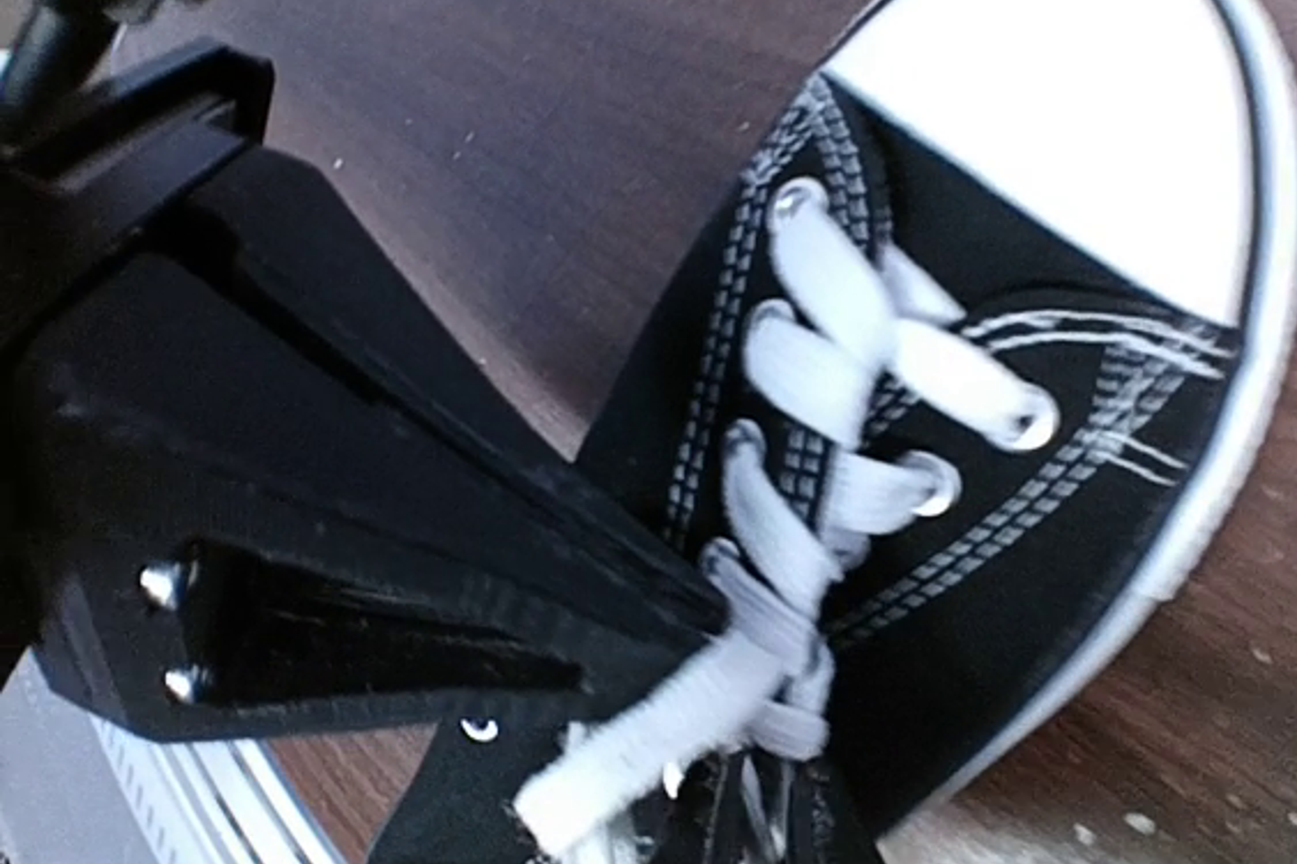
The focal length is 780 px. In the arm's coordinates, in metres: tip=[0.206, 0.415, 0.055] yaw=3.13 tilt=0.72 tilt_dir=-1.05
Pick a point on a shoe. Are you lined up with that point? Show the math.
Shoe: at (945, 397)
Going straight down, the gripper lands at: (761, 789)
Error right in the image ≈ 0.023 m
Error up in the image ≈ 0.050 m
Image right, in the arm's axes = (cos(yaw), sin(yaw)) = (cos(3.13), sin(3.13)) = (-1.000, 0.012)
Image up, in the arm's axes = (-sin(yaw), cos(yaw)) = (-0.012, -1.000)
Move = error right * image right + error up * image up = 0.023 * (-1.000, 0.012) + 0.050 * (-0.012, -1.000) = (-0.024, -0.050) m
New position = tip + move = (0.206, 0.415) + (-0.024, -0.050) = (0.182, 0.365) m
Length of the move = sqrt((-0.024)^2 + (-0.050)^2) = 0.055 m
Lined up (within 0.02 m)? 0.055 >= 0.02, so no
